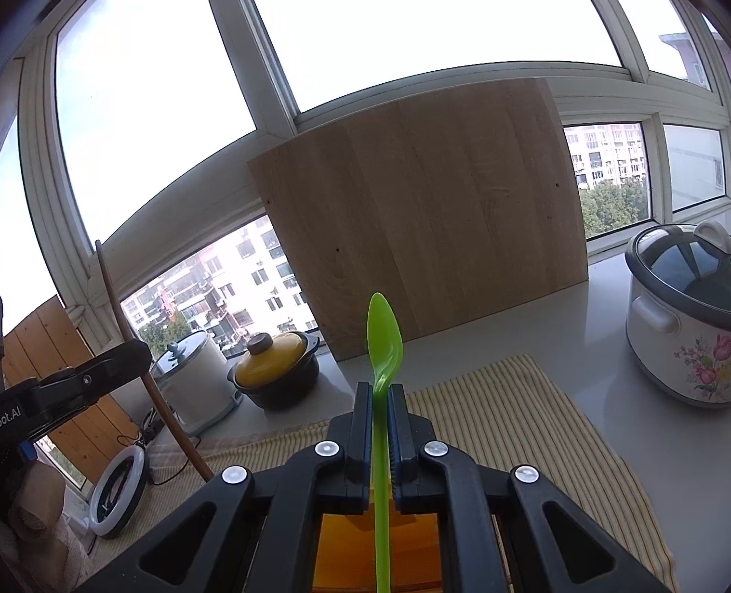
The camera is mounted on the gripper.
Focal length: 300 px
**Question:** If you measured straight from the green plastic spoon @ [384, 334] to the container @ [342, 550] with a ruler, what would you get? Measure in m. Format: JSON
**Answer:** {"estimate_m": 0.212}

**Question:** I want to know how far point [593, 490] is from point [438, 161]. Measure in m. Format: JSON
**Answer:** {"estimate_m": 0.492}

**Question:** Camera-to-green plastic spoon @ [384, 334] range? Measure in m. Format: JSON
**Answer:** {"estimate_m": 0.137}

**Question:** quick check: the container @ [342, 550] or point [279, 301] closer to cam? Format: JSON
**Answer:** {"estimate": "container @ [342, 550]"}

